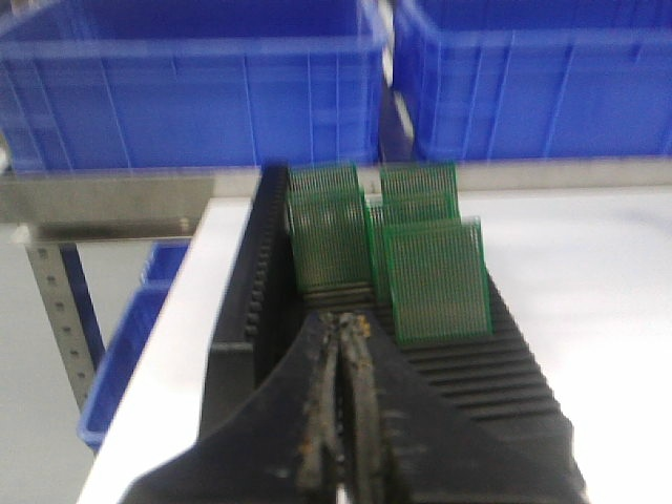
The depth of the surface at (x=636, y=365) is 34.6 cm.
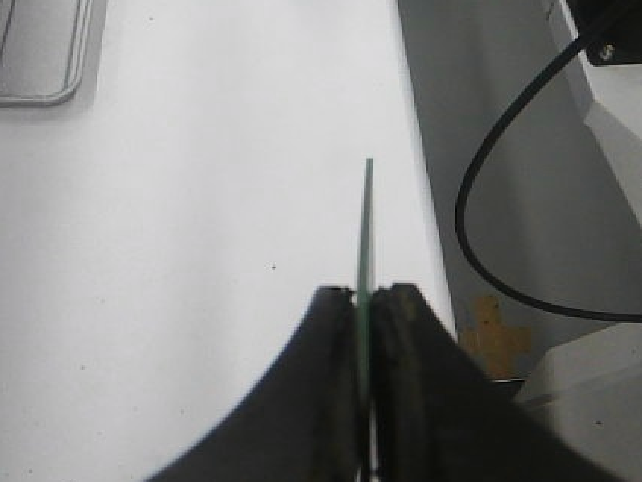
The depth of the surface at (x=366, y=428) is 11.0 cm.
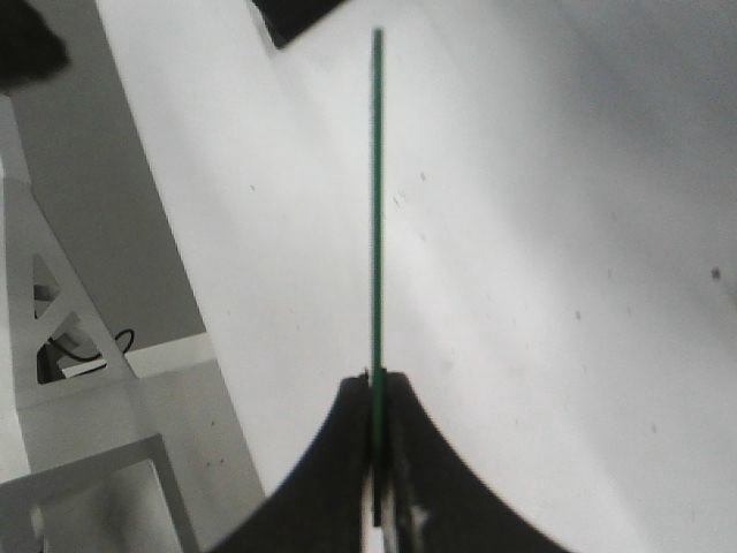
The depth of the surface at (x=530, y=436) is 21.8 cm.
